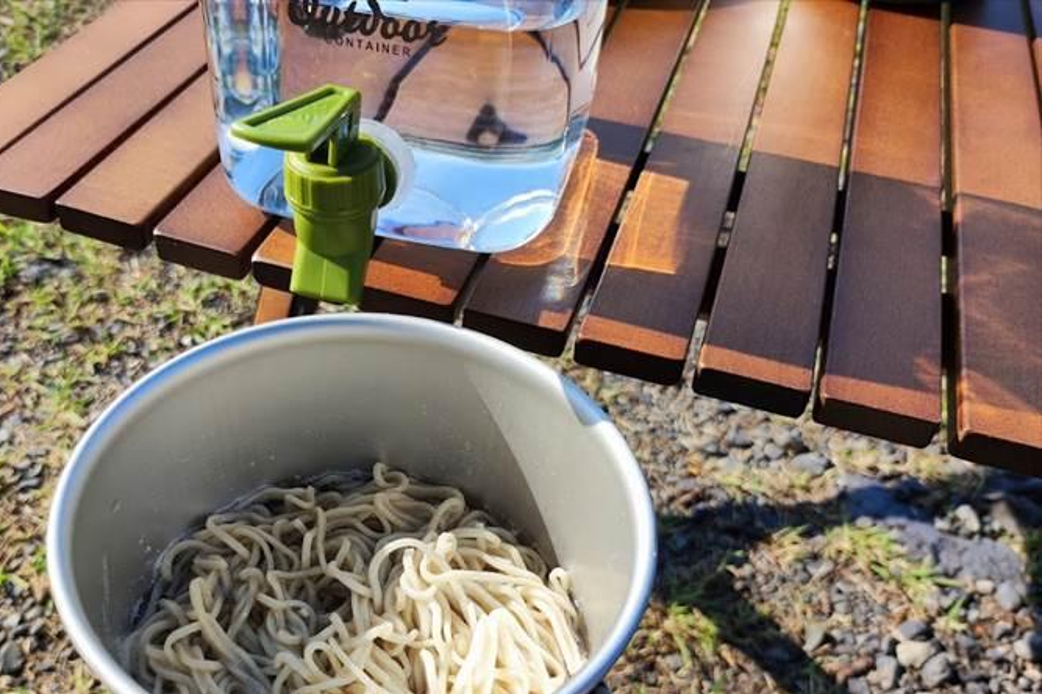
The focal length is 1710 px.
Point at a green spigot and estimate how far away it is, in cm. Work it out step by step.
Position in the image: (327, 186)
Opposite edges: (311, 91), (347, 302)
Size in pixels = sqrt((347 - 311)^2 + (302 - 91)^2) = 214 px
Real size ≈ 5.5 cm
Depth = focal length * real size / size in pixels = 1710 * 5.5 / 214 = 43.9 cm
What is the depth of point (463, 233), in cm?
50.6
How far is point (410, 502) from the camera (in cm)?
51.1
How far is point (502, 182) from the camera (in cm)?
50.6
